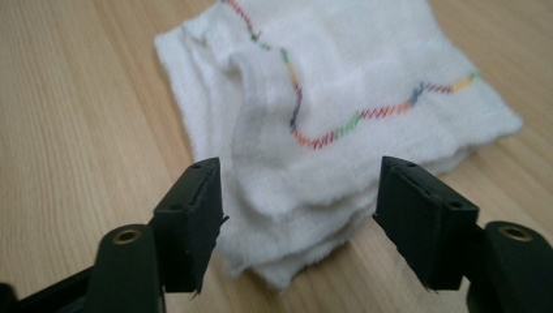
Quick sanity check: pixel (372,89) more than 2.7 in out from the camera? Answer: Yes.
Work out how far pixel (278,78) is from the camera's viewpoint. Give it in inches. Answer: 5.3 in.
In three-dimensional space, how far apart are pixel (335,132) and pixel (359,73)? Give it in inches. Answer: 1.6 in.
Is pixel (359,73) more than 3.3 in from where the picture was taken? Answer: Yes.
How far is pixel (331,78) from pixel (161,227)? Give it in inches. Answer: 4.7 in.
How much farther into the scene does pixel (331,78) lie than pixel (161,227)? Give it in inches. Answer: 3.5 in.
